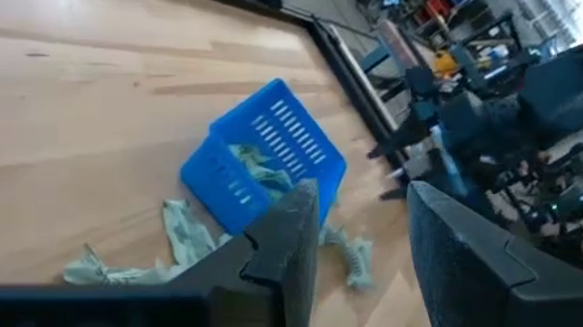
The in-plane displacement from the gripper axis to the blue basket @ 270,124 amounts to 7.2cm to the left and 8.6cm down.
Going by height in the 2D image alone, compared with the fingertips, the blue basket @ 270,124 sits higher.
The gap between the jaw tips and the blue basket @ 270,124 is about 32.8cm.
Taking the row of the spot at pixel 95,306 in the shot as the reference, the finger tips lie above it.
